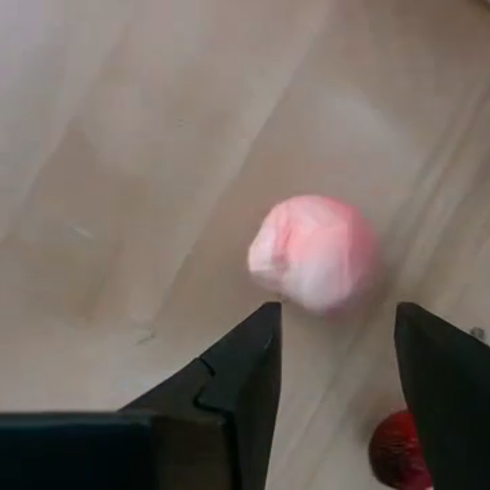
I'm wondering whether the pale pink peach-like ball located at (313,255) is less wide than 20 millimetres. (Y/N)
N
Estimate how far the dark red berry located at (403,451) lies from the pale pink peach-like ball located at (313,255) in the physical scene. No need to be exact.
Approx. 62 millimetres
